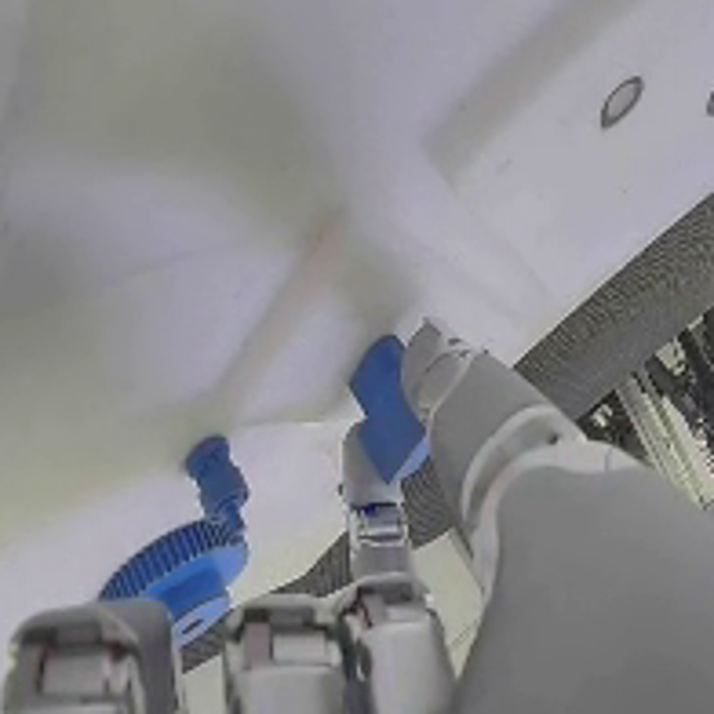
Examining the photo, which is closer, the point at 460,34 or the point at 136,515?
the point at 460,34

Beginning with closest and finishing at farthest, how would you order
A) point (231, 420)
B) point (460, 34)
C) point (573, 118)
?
point (460, 34), point (573, 118), point (231, 420)

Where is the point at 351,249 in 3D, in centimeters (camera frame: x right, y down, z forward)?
(-0.2, -1.9, 11.3)

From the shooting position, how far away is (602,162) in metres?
0.126

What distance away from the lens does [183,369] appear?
110 millimetres

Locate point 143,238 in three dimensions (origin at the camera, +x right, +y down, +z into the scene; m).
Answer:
(-0.035, -0.017, 0.081)

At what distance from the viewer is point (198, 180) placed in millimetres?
80

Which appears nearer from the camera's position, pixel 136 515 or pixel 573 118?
pixel 573 118

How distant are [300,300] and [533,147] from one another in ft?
0.196

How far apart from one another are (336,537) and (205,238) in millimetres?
255

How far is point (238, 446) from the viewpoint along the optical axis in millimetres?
150

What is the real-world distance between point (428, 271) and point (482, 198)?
0.025 m

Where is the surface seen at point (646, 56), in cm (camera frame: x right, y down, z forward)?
(6.0, -6.0, 9.7)

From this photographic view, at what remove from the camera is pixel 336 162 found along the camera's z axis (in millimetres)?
93

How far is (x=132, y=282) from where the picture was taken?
8.5 cm

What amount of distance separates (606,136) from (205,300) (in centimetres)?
10.0

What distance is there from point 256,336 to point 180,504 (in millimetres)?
63

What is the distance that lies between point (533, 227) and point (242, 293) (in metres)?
0.082

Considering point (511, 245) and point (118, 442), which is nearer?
point (118, 442)

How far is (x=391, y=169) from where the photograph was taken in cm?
10.2

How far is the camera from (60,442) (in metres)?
0.097

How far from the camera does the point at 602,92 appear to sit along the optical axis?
10.2cm

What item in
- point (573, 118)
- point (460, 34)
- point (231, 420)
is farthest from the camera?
point (231, 420)
